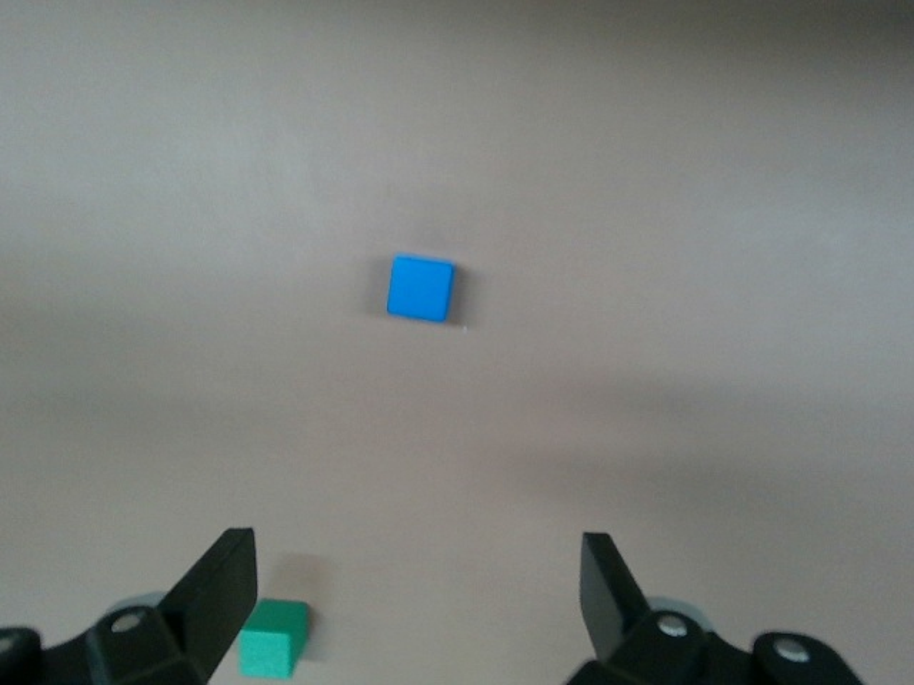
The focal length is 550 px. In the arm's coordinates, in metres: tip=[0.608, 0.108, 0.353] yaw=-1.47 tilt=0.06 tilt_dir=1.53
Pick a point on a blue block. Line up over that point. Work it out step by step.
Blue block: at (420, 278)
Spot straight below the gripper: (466, 367)
Offset right in the image ≈ -0.037 m
Offset up in the image ≈ 0.082 m
Image right, in the arm's axes = (cos(yaw), sin(yaw)) = (cos(-1.47), sin(-1.47)) = (0.101, -0.995)
Image up, in the arm's axes = (-sin(yaw), cos(yaw)) = (0.995, 0.101)
Move = offset right * image right + offset up * image up = -0.037 * (0.101, -0.995) + 0.082 * (0.995, 0.101) = (0.078, 0.045) m
New position = tip + move = (0.608, 0.108) + (0.078, 0.045) = (0.686, 0.153) m
Distance to move = sqrt(0.078^2 + 0.045^2) = 0.090 m
Lined up before moving (within 0.02 m)? 0.090 >= 0.02, so no
